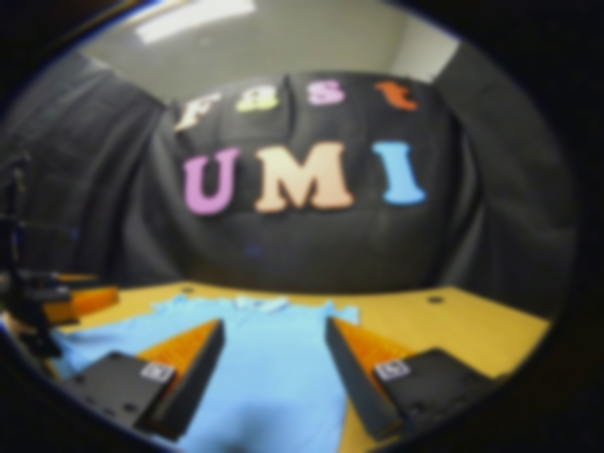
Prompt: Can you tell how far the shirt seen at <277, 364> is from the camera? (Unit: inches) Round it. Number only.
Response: 9

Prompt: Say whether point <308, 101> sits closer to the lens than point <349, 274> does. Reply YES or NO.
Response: NO.

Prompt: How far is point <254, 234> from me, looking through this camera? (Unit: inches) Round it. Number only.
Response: 29

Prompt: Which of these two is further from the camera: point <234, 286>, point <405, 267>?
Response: point <234, 286>

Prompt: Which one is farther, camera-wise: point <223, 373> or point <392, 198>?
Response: point <392, 198>

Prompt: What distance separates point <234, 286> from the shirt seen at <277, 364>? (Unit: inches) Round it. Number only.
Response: 23

